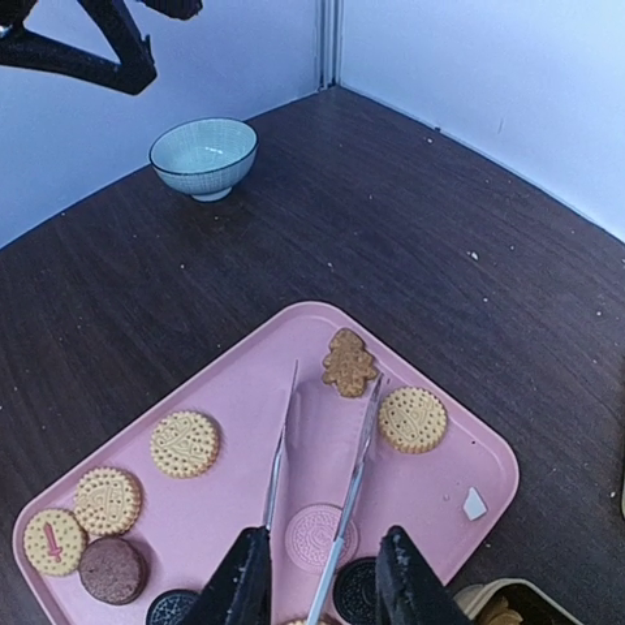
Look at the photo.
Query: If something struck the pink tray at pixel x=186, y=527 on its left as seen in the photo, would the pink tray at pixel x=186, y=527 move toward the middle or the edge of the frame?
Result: The middle.
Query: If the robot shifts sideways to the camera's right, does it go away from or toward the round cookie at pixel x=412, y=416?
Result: Toward.
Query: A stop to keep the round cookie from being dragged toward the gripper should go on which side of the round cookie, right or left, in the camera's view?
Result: Left.
